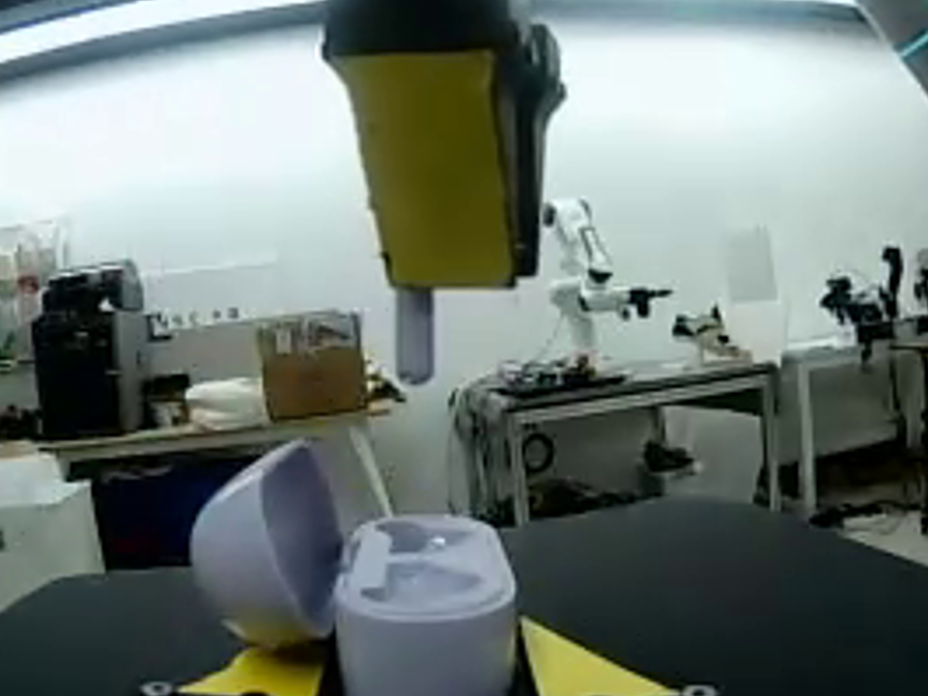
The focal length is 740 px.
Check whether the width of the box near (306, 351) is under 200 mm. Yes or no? no
